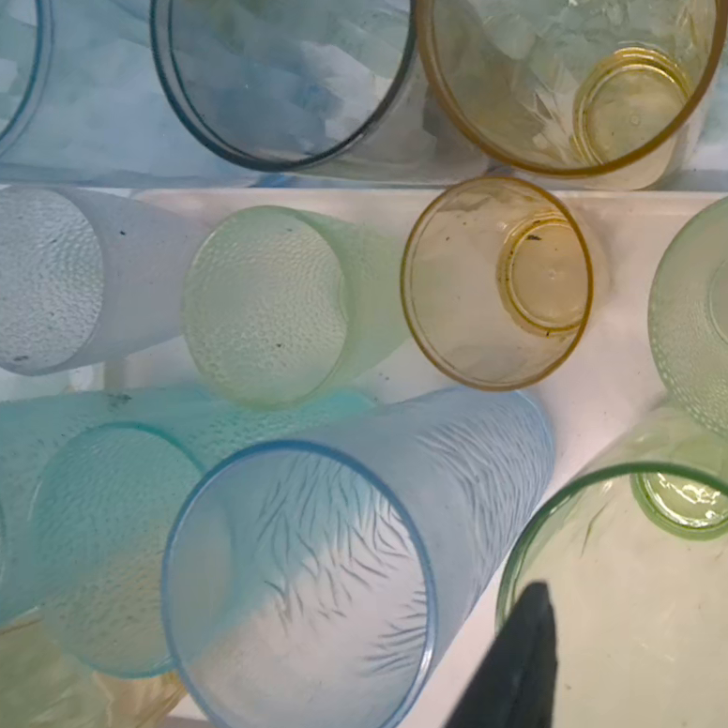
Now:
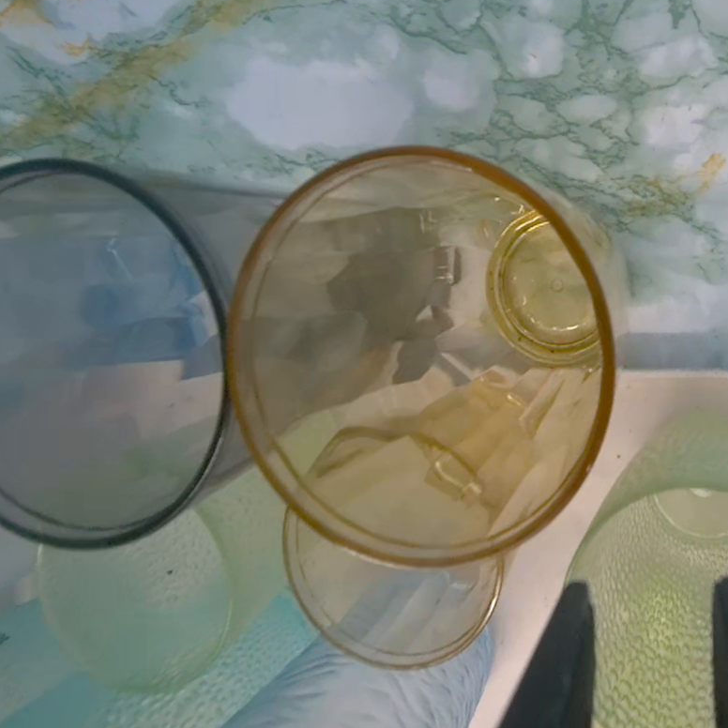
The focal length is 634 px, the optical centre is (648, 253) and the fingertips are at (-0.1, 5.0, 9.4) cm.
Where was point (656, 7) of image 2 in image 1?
out of view
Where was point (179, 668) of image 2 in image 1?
[294, 394]
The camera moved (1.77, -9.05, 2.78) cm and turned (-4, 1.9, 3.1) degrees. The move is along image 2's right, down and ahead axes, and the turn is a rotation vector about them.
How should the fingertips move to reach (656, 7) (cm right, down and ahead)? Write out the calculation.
In image 1: out of view, so can't triangulate
Estimated depth ≈ 25.8 cm
Right of the camera ≈ 0.3 cm
Down from the camera ≈ -9.5 cm
From the fingertips = (right, down, depth) - fingertips = (0.3, -9.5, 25.8) - (-0.1, 5.0, 9.4) = (0.4, -14.5, 16.4) cm
Would the fingertips close on that exact spot? no
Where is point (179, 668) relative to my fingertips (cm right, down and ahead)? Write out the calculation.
In image 1: (294, 394)
Lens distortion: small
Without the rotation = (294, 394) rotated by (4, -1.9, -3.1) degrees = (278, 370)
Parallax in y = 370 - 668 = -298 px
Pixels from centre = 370 - 253 = 117 px
Depth = (focal length · move down - pixels from centre · move ahead) / parallax = (634 · (-9.05) - 117 · 2.78) / (-298) = (-5737.7 - 325.26) / (-298) = -6062.96 / (-298) = 20.3 cm
Right of the camera ≈ -15.2 cm
Down from the camera ≈ 12.5 cm
From the fingertips = (right, down, depth) - fingertips = (-15.2, 12.5, 20.3) - (-0.1, 5.0, 9.4) = (-15.1, 7.5, 10.9) cm
Would the fingertips close on that exact spot? no
